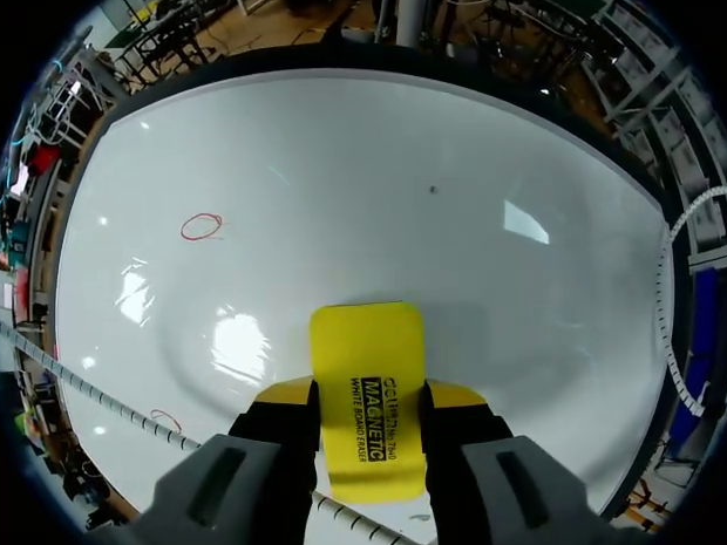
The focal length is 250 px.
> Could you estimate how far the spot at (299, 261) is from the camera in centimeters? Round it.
13cm.
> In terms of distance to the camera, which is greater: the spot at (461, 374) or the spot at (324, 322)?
The spot at (461, 374).
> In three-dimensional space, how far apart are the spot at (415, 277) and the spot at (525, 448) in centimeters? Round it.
10cm.
